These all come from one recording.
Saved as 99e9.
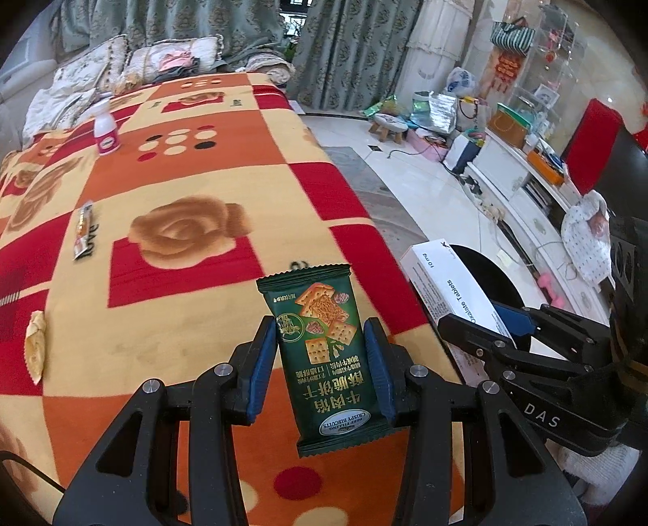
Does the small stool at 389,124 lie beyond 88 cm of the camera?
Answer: Yes.
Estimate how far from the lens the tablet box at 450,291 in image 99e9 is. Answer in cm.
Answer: About 14 cm.
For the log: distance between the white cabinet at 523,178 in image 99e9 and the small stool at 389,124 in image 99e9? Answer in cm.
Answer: About 106 cm.
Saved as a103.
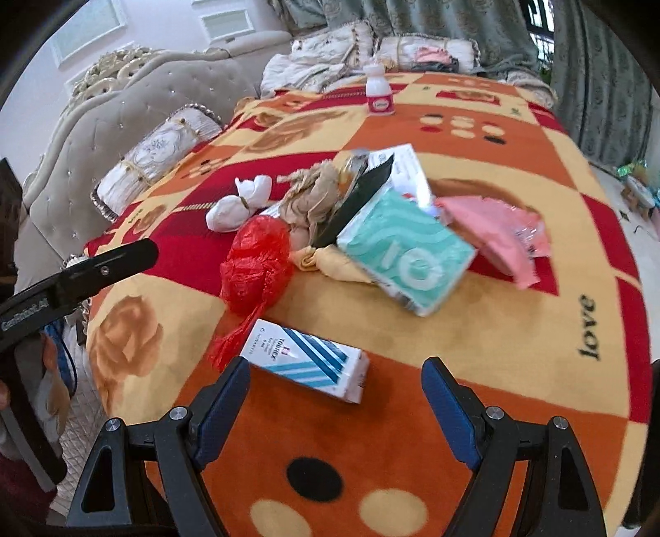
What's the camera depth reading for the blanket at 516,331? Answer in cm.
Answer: About 14 cm.
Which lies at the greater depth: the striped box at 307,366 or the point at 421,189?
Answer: The point at 421,189.
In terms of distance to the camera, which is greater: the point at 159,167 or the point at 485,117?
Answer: The point at 159,167.
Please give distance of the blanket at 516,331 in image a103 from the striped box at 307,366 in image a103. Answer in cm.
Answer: About 14 cm.
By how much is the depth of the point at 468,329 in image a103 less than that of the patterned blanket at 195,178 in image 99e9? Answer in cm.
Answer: 15 cm.
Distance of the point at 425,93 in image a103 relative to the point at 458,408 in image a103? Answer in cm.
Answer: About 68 cm.
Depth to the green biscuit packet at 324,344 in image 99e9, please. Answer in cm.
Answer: About 11 cm.
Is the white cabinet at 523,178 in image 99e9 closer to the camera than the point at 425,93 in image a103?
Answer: No.
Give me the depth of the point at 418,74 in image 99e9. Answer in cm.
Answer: About 162 cm.
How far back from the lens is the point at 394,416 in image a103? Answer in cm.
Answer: About 14 cm.
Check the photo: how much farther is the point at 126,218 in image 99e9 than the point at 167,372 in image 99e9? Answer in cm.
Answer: About 8 cm.
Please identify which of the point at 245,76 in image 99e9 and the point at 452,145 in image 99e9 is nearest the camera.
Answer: The point at 245,76 in image 99e9.
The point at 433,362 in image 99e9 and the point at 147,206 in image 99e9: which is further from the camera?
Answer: The point at 147,206 in image 99e9.
